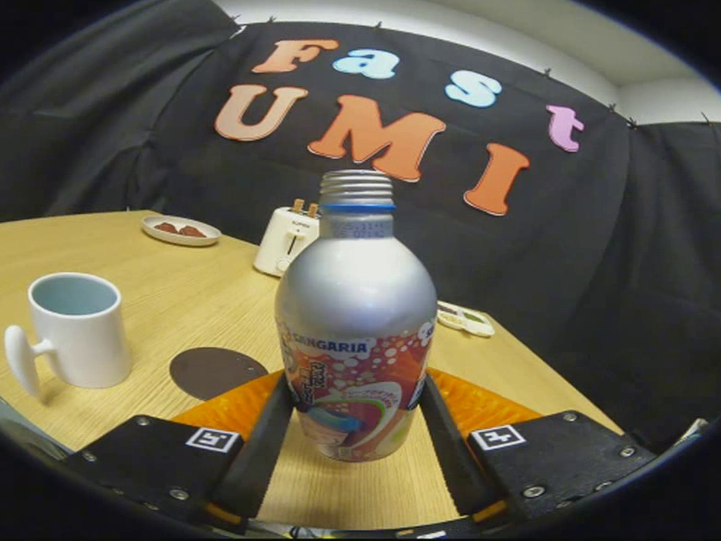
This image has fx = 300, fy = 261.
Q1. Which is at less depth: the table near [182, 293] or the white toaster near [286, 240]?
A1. The table.

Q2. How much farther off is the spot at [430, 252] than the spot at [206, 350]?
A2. Approx. 601 millimetres.

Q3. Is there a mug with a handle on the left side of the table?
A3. Yes, a mug with a handle is on the left side of the table.

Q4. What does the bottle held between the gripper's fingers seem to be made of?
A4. It seems to be made of metal.

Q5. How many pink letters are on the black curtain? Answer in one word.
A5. One

